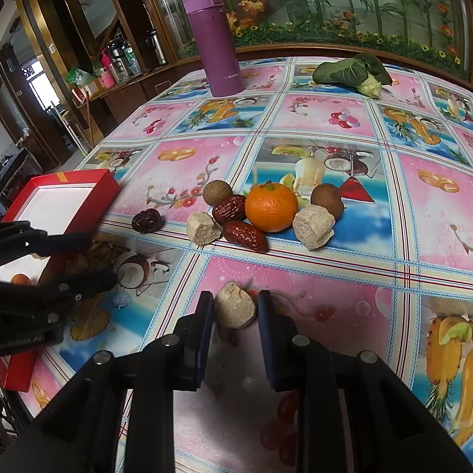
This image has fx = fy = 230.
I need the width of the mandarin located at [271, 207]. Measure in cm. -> 3 cm
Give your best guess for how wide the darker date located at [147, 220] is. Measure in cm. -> 2 cm
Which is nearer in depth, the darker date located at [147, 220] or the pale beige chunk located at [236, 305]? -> the pale beige chunk
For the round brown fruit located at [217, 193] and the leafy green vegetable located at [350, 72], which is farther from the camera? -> the leafy green vegetable
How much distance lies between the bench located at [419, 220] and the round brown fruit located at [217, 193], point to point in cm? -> 16 cm
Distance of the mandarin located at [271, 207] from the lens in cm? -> 14 cm
